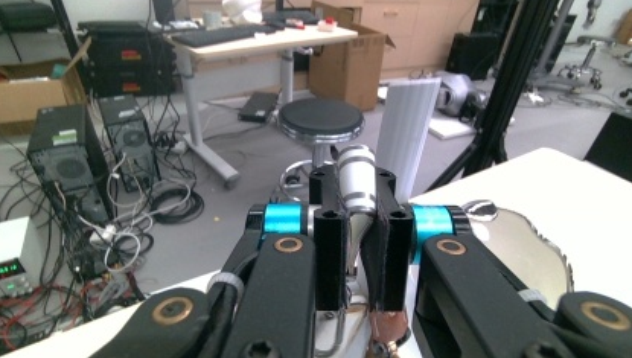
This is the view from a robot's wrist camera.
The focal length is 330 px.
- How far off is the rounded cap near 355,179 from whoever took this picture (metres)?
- about 0.108 m
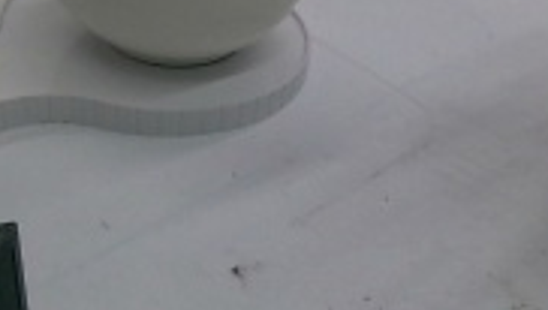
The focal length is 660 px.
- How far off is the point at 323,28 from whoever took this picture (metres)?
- about 0.424 m
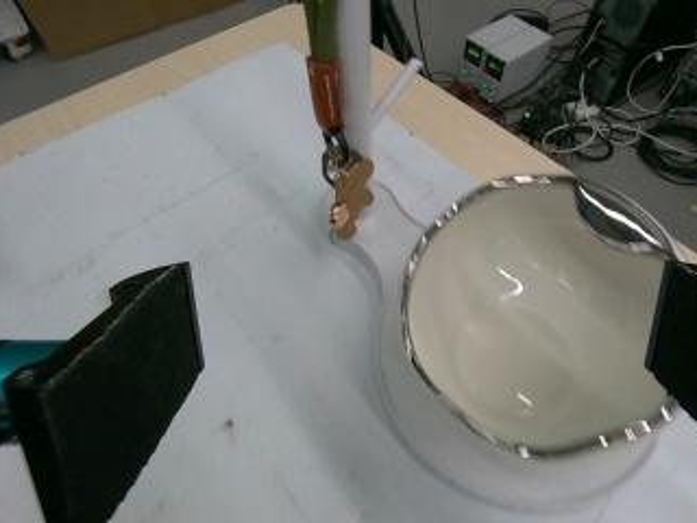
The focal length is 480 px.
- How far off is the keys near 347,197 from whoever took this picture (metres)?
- about 0.289 m
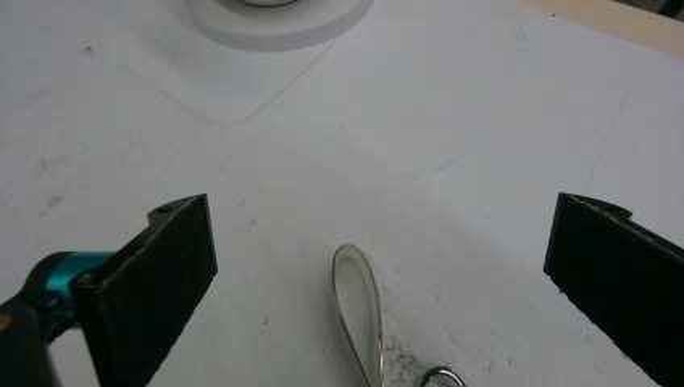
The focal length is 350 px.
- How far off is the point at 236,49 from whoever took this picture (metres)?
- about 0.279 m
